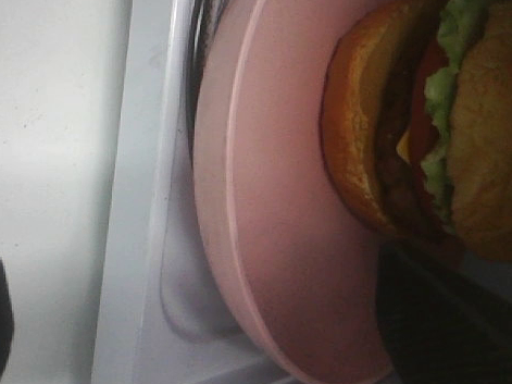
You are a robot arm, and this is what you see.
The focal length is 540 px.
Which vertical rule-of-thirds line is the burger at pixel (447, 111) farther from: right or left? Left.
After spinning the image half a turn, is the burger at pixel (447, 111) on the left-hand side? Yes.
